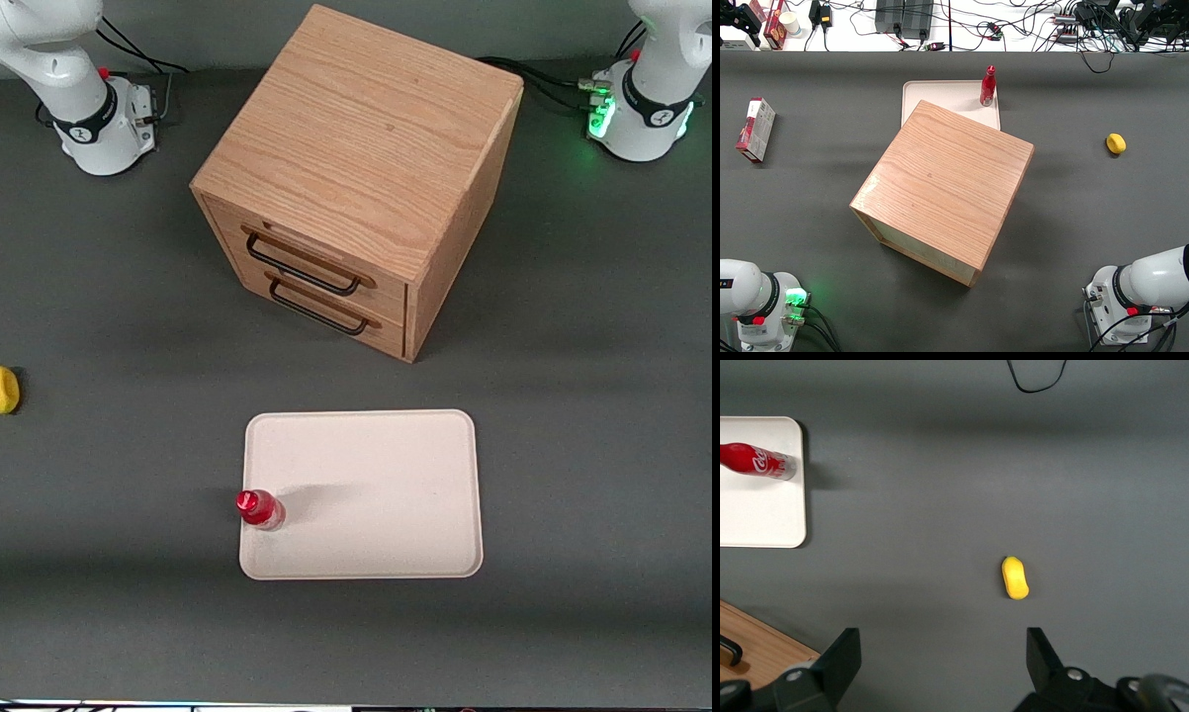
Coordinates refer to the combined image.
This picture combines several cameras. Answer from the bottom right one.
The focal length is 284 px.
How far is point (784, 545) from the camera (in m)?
0.59
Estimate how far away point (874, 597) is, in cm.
60.3
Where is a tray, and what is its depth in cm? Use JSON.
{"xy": [764, 517], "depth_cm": 59.1}
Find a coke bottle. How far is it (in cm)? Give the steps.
Location: (756, 460)
Edge pixels: (754, 475), (759, 447)
Apparent size = sqrt((759 - 754)^2 + (475 - 447)^2) = 28 px
Physical size ≈ 4.8 cm
Depth = focal length * physical size / apparent size = 284 * 4.8 / 28 = 48.7 cm
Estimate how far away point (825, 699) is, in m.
0.08
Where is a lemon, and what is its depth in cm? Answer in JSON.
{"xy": [1014, 577], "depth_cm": 54.2}
